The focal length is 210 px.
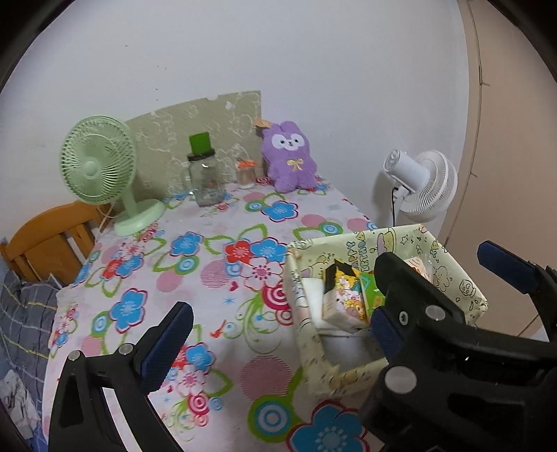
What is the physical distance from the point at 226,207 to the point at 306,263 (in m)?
0.349

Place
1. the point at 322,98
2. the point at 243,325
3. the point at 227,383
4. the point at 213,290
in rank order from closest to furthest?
the point at 227,383
the point at 243,325
the point at 213,290
the point at 322,98

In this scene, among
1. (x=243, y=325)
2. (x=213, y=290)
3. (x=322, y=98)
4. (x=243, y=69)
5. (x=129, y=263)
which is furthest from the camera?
(x=322, y=98)

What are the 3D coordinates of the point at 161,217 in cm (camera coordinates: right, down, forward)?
(-32.5, -7.0, 51.9)

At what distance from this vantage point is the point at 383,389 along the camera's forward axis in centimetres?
3.5

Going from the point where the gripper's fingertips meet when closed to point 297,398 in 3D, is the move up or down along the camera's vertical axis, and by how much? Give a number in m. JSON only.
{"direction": "down", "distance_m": 0.134}

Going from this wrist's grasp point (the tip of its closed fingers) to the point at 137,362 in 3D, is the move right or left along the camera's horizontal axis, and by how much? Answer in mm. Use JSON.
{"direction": "left", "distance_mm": 55}

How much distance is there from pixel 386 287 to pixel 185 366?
0.253 m

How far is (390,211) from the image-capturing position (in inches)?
36.70

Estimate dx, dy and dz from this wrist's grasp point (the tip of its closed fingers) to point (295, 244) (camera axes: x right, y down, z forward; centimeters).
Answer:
(1.6, -3.4, 10.5)

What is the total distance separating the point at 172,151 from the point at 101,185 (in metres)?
0.269

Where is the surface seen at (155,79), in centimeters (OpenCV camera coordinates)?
(-35.9, -47.0, 39.6)

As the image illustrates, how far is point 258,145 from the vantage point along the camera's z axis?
619 mm

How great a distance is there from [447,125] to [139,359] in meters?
1.257

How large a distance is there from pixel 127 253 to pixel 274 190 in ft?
1.381

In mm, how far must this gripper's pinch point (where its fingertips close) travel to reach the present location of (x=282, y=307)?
168

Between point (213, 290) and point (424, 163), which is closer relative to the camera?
point (213, 290)

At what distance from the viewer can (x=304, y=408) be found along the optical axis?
178 millimetres

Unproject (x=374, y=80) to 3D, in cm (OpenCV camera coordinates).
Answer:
(33.4, -58.0, 54.5)

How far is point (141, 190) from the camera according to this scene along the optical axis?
1.920 feet

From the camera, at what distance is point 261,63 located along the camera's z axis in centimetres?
45.7

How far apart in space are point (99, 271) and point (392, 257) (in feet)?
1.790

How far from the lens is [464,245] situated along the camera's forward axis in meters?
0.904

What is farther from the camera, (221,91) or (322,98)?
(322,98)

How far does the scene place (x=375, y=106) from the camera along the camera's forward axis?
611 mm

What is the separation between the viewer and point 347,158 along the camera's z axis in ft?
2.356

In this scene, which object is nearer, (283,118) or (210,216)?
(210,216)
